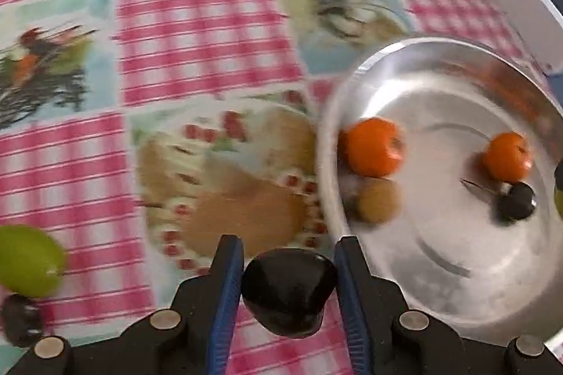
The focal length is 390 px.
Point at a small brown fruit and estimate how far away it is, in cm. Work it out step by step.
Pixel: (377, 198)
Edges: (377, 179), (377, 225)
Apparent size = 225 - 179 = 46 px
Physical size ≈ 2.6 cm
Depth = focal length * physical size / apparent size = 390 * 2.6 / 46 = 22.0 cm
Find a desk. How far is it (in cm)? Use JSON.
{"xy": [189, 27], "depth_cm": 26.7}
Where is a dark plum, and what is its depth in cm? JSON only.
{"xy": [21, 320], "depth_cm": 14.4}
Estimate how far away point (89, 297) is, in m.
0.176
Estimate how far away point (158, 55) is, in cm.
25.3
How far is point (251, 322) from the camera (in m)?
0.187
